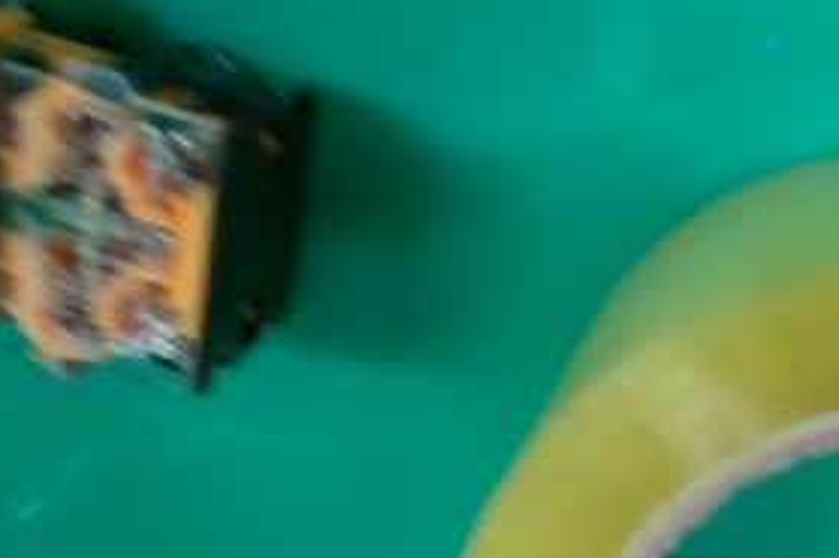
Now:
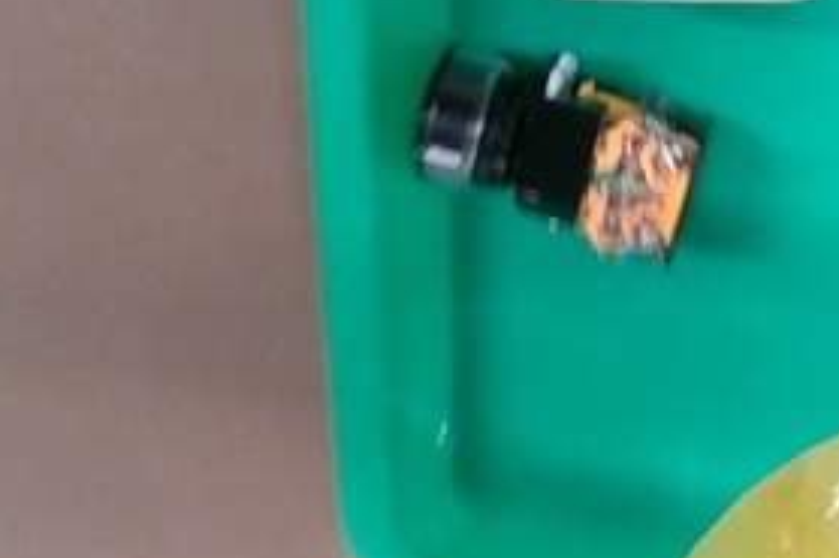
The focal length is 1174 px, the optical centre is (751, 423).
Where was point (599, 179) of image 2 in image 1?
[16, 210]
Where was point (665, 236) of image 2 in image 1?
[185, 320]
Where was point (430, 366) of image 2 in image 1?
out of view
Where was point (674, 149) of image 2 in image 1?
[177, 139]
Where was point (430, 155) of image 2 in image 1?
out of view
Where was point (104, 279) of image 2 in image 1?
out of view
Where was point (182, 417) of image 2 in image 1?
out of view
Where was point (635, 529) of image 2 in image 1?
out of view
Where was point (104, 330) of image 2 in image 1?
out of view
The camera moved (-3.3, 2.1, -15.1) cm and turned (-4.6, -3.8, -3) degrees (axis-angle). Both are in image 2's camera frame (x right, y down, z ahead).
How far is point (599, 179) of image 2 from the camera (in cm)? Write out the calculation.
In image 1: (16, 210)
Lens distortion: too large to triangulate
Depth ≈ 28.0 cm
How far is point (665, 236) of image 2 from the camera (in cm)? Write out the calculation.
In image 1: (185, 320)
Lens distortion: small
Without the rotation = (185, 320) rotated by (4.6, 3.8, 3) degrees = (281, 201)
Shift in x = 281 - 665 = -384 px
Pixels from centre = 281 - 751 = -470 px
Depth = (focal length × move right - pixels from centre × move ahead) / shift = (1174 × (-3.3) - (-470) × (-15.1)) / (-384) = (-3874.2 - 7097) / (-384) = -10971.2 / (-384) = 28.6 cm
